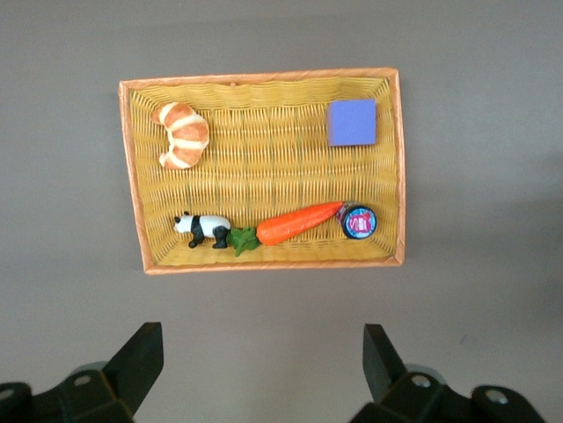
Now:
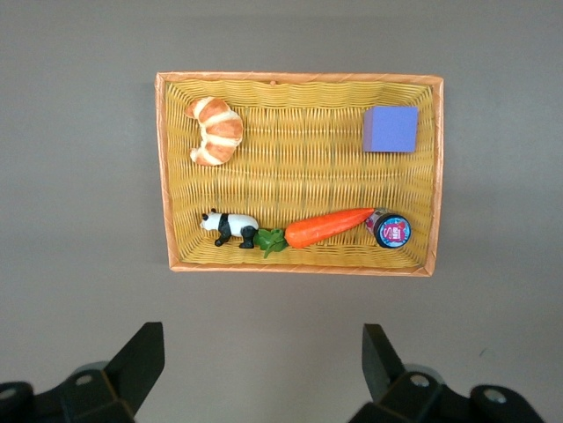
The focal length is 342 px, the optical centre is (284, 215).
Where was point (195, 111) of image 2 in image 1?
[160, 117]
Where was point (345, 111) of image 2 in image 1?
[308, 108]
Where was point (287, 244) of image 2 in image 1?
[259, 242]
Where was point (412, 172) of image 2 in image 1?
[377, 164]
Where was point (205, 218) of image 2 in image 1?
[177, 221]
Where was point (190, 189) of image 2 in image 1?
[162, 193]
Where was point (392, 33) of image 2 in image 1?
[349, 29]
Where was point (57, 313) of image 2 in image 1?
[39, 324]
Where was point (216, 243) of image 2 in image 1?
[190, 245]
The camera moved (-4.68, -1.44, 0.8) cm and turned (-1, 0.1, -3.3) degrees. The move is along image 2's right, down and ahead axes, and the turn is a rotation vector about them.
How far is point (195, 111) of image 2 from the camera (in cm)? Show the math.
Match in image 1: (160, 117)
Lens distortion: small
Corrected for the turn = (160, 117) rotated by (1, -0.1, 3.3) degrees = (165, 103)
Parallax in x = 165 - 195 = -30 px
Pixels from centre = 165 - 284 = -119 px
Depth = (focal length * move right - pixels from centre * move ahead) / parallax = (342 * (-4.68) - (-119) * 0.8) / (-30) = (-1600.56 - (-95.2)) / (-30) = -1505.36 / (-30) = 50.2 cm
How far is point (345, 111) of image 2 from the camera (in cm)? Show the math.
Match in image 1: (308, 108)
Lens distortion: small
Corrected for the turn = (308, 108) rotated by (1, -0.1, 3.3) degrees = (314, 103)
Parallax in x = 314 - 345 = -31 px
Pixels from centre = 314 - 284 = 30 px
Depth = (focal length * move right - pixels from centre * move ahead) / parallax = (342 * (-4.68) - 30 * 0.8) / (-31) = (-1600.56 - 24) / (-31) = -1624.56 / (-31) = 52.4 cm
